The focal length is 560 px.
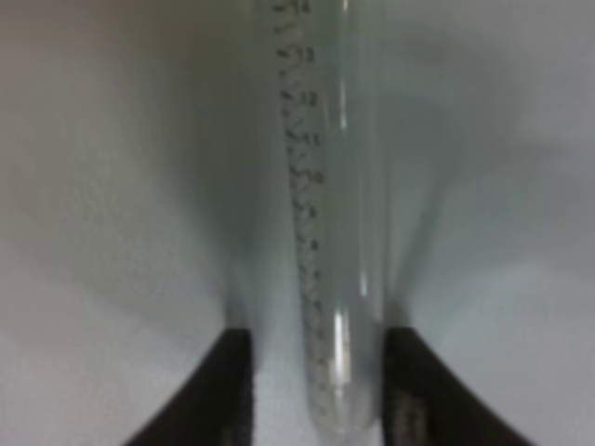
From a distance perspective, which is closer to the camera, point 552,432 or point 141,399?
point 552,432

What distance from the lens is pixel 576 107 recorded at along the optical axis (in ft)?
0.344

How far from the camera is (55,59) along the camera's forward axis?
0.328 ft

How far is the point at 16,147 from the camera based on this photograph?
106 mm

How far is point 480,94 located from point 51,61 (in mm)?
76

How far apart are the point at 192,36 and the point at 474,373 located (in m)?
0.093

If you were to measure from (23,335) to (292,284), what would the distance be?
0.059 meters

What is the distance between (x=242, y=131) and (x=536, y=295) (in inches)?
2.79

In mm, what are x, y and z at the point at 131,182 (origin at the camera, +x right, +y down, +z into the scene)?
(-32, -8, 109)

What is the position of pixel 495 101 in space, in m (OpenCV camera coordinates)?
(0.036, -0.022, 0.104)

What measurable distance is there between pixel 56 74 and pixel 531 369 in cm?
10.0

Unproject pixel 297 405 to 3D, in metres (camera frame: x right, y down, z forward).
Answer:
(0.000, 0.042, 0.132)

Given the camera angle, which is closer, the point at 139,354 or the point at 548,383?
the point at 548,383

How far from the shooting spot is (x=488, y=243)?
116 mm

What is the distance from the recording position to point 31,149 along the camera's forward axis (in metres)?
0.106

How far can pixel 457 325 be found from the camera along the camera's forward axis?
0.124 metres

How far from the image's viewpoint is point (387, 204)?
0.367 ft

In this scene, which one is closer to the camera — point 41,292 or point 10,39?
point 10,39

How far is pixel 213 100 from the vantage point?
0.103 metres

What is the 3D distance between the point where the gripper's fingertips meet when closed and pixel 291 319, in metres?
0.010

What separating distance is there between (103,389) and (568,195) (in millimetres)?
94

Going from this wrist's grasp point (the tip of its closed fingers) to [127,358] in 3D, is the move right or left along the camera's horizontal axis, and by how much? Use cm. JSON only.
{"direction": "left", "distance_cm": 3.6}

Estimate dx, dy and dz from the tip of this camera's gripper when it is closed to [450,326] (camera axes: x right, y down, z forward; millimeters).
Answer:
(30, -7, 4)

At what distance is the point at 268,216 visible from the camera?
113 mm
